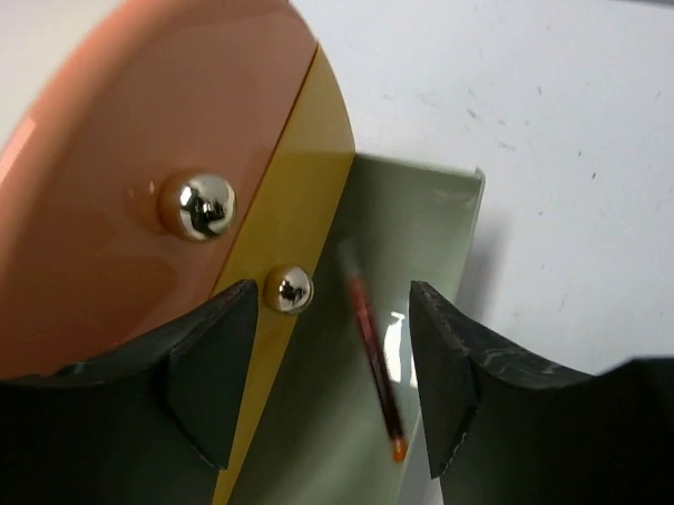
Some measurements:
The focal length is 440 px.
Operator: How far in the gripper's pointing direction does the thin red pen lie beyond the fingertips?
Robot: roughly 10.7 centimetres
Operator: What's the sideways correction so the jaws line up with the thin red pen?
Robot: 0.5 centimetres right
